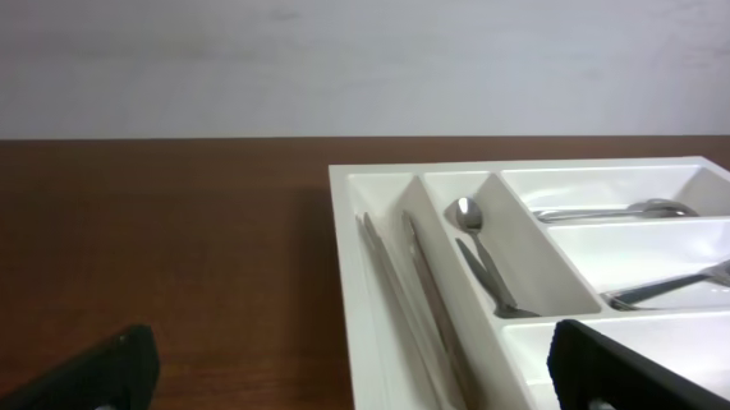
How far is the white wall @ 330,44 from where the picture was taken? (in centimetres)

56.3 cm.

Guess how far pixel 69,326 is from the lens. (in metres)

0.308 m.

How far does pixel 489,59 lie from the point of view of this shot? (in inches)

23.5 in.

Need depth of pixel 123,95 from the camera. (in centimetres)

56.3 cm.

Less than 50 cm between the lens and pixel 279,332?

Yes.

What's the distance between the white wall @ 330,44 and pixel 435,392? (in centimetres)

45.7 cm.

